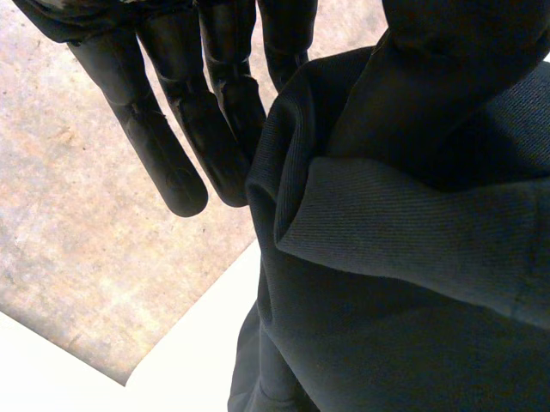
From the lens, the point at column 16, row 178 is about 60.0cm away.
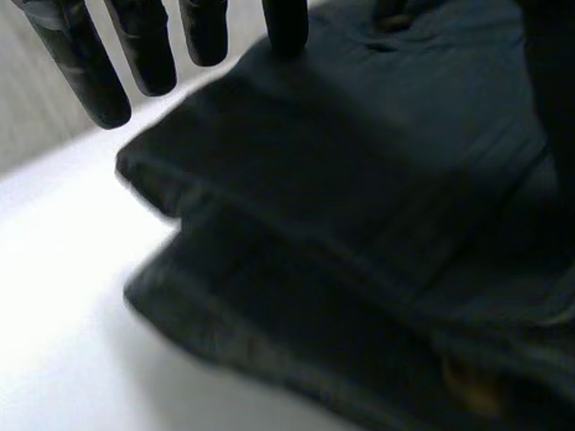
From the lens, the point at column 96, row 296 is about 34.0cm away.
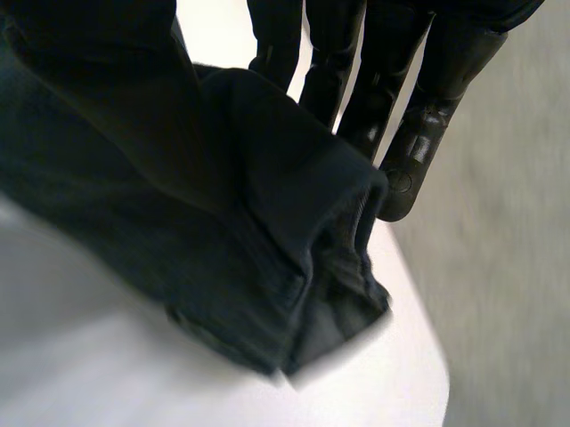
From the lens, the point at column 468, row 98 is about 52.6cm away.
